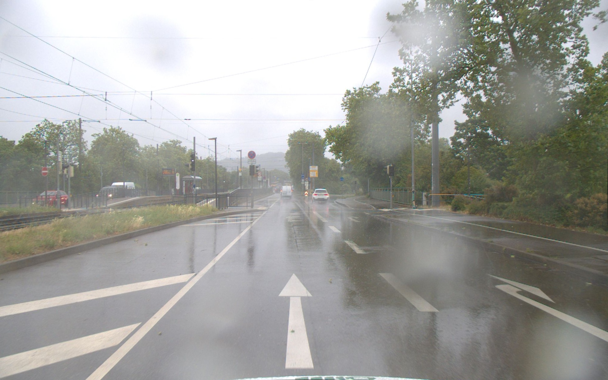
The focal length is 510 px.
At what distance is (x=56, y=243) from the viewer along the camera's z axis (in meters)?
11.5

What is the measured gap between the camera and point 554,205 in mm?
19271

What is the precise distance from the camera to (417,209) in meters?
32.6

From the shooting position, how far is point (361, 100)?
6518cm

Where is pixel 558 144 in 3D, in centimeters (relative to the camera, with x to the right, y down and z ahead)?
(934, -152, 1910)

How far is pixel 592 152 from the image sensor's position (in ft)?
60.2

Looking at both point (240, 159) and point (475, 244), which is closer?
point (475, 244)

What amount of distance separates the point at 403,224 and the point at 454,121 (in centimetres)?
2612

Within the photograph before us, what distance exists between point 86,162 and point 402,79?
63.1m

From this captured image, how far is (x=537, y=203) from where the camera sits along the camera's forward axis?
20.3m

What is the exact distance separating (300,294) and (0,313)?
3.91 m

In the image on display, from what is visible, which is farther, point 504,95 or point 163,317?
point 504,95

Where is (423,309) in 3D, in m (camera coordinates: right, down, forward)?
(1.52, 1.54, 6.75)

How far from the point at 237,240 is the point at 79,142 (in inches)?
2489

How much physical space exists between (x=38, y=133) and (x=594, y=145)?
6931cm

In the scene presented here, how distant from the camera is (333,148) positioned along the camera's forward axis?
66.5 metres

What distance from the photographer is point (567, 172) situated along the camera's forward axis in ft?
61.0

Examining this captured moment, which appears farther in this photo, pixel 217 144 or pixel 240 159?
pixel 240 159

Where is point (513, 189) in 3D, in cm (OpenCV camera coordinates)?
(945, 10, 2362)

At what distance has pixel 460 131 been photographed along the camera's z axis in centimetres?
4538

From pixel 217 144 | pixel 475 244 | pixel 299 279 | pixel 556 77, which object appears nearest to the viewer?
pixel 299 279

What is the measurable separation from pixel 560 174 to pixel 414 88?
5.98 metres

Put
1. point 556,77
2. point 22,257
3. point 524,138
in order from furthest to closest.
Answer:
point 524,138, point 556,77, point 22,257
